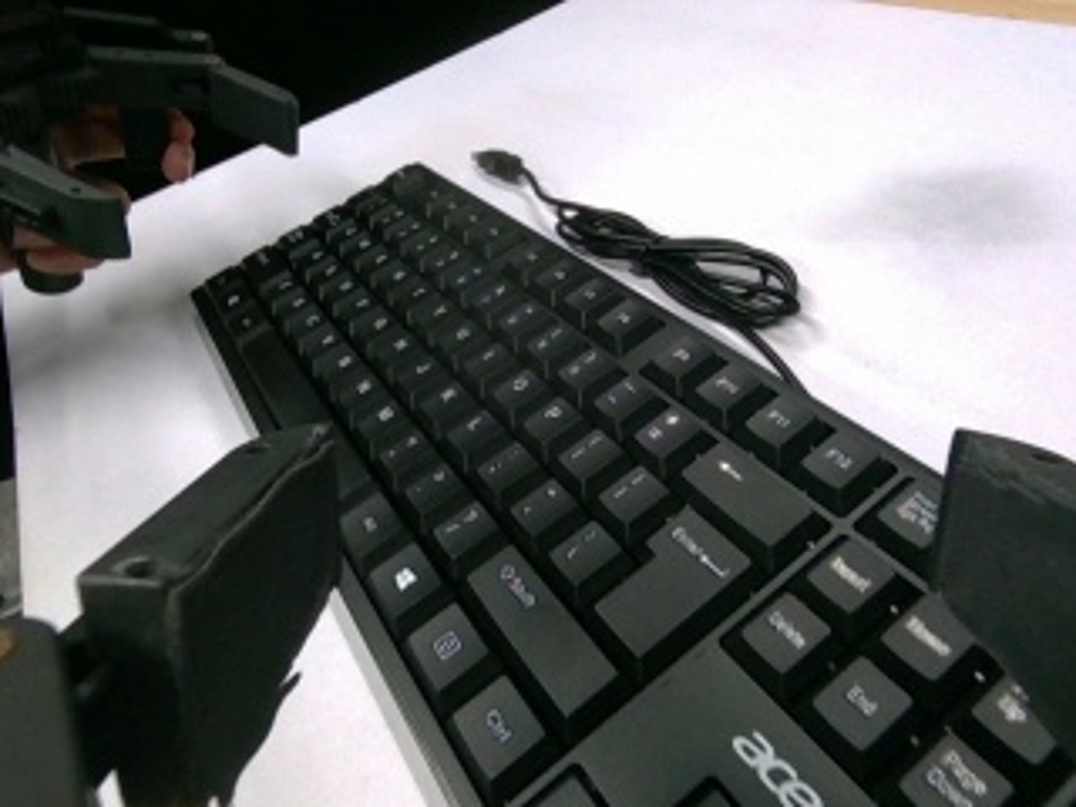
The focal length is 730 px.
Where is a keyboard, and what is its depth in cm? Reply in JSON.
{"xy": [657, 630], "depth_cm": 15.6}
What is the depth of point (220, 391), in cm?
29.9
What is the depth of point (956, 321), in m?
0.226
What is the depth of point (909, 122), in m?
0.319
